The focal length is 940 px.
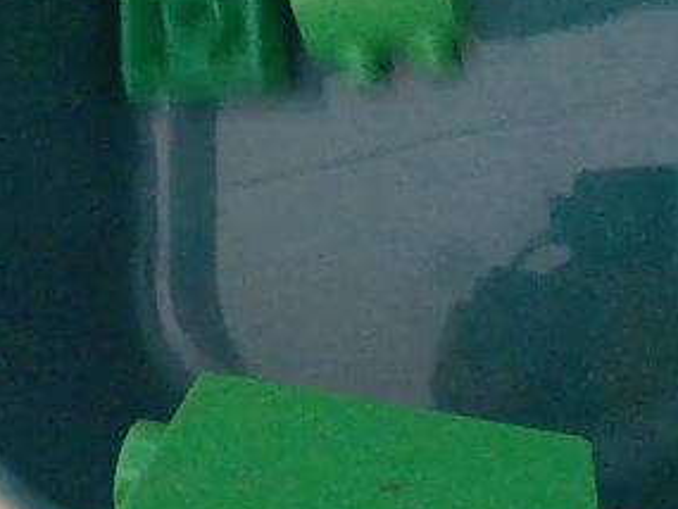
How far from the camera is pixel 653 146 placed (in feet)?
0.642

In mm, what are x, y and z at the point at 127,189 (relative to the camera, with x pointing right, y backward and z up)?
(-51, -221, 16)

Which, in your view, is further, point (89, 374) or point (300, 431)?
point (89, 374)

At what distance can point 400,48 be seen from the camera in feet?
0.634

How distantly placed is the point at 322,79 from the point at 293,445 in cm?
14.8

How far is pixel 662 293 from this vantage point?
0.642 feet

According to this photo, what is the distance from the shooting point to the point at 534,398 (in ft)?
0.666

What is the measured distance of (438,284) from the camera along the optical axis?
0.683 ft

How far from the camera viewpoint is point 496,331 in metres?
0.205

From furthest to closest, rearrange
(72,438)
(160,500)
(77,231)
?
1. (77,231)
2. (72,438)
3. (160,500)

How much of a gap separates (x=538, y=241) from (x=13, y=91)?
114mm

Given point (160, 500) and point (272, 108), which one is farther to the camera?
point (272, 108)

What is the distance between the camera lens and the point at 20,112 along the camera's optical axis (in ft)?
0.622

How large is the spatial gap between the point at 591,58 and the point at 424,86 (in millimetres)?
36

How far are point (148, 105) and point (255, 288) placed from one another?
5.1 cm

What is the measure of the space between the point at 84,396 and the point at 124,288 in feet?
0.099

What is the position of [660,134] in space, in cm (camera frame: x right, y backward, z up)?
(6.6, -19.6, 2.5)

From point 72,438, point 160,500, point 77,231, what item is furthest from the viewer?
point 77,231

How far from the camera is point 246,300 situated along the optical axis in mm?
220

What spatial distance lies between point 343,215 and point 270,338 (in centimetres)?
3.4

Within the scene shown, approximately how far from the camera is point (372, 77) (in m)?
0.202

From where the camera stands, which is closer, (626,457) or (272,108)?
(626,457)

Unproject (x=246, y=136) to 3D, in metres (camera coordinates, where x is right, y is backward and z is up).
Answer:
(-0.022, -0.219, 0.028)
